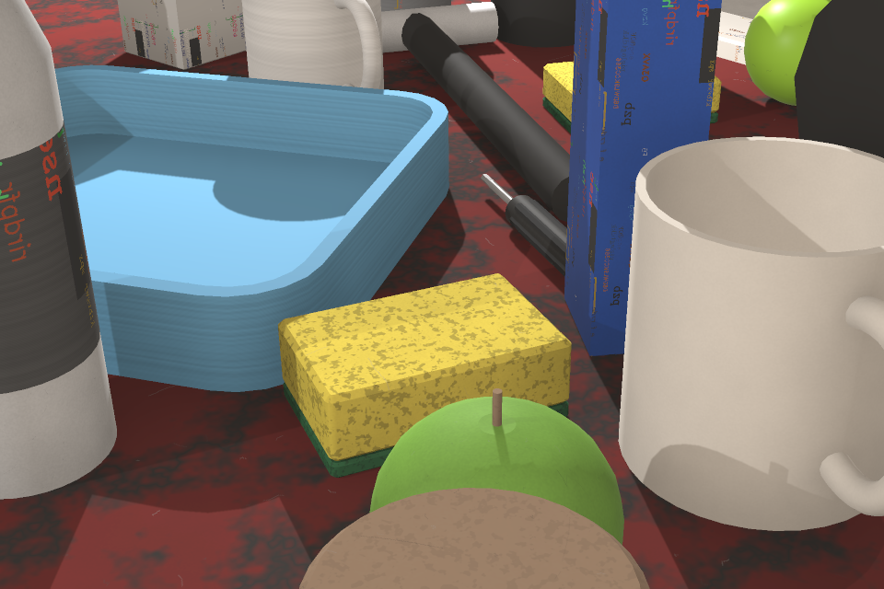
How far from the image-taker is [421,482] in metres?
0.30

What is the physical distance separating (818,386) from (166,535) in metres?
0.20

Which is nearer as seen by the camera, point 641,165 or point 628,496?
point 628,496

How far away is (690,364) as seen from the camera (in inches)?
14.08

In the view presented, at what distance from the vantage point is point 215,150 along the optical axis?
64.9 centimetres

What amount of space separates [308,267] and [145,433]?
8.3 centimetres

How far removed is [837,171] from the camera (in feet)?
1.31

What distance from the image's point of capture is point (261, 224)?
56.6 centimetres

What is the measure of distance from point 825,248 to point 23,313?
26.3cm

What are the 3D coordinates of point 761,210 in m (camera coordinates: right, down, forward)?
(0.110, -0.029, 0.415)

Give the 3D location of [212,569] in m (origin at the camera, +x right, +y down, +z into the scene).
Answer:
(-0.069, 0.082, 0.360)

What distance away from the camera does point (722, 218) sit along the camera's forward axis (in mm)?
416

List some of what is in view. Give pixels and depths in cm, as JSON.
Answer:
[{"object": "tray", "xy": [239, 210], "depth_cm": 58.0}, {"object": "sponge", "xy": [414, 363], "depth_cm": 40.0}]

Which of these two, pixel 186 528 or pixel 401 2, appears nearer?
pixel 186 528

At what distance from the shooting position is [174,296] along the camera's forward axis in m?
0.43

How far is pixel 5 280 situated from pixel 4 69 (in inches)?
2.47

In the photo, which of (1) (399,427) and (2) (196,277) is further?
(2) (196,277)

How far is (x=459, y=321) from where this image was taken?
1.392ft
